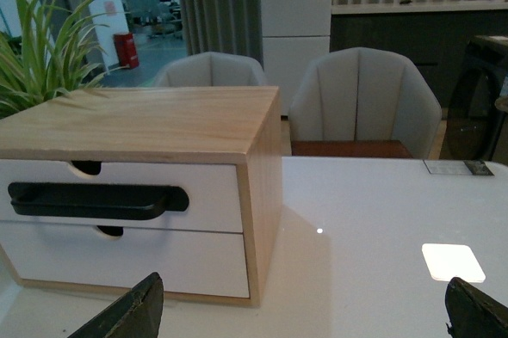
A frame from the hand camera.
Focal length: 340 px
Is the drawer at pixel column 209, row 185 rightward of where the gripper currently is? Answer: No
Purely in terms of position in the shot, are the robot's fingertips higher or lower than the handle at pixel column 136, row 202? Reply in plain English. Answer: In the shot, the robot's fingertips appear lower than the handle at pixel column 136, row 202.
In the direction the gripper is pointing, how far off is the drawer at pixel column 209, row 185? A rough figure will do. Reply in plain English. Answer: Measured along the approach axis, the fingertips are short of the drawer at pixel column 209, row 185 by 23 centimeters.
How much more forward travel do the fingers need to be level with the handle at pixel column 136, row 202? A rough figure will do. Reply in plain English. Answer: The gripper's remaining advance to be level with the handle at pixel column 136, row 202 is 22 centimeters.
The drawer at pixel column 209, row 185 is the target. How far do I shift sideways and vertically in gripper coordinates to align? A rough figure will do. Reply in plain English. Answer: The sideways and vertical offset from the gripper's axis to the drawer at pixel column 209, row 185 is 7 centimeters to the left and 8 centimeters down.
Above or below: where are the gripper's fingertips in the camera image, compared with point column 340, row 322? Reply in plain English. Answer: The gripper's fingertips appear above point column 340, row 322 in the camera image.
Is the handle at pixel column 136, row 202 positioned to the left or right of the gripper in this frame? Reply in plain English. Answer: Compared with the jaws, the handle at pixel column 136, row 202 is off to the left.
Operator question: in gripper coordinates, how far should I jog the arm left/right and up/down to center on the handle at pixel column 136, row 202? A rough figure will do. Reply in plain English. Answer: The alignment correction needed for the handle at pixel column 136, row 202 in the gripper's own frame is 15 centimeters to the left and 9 centimeters down.
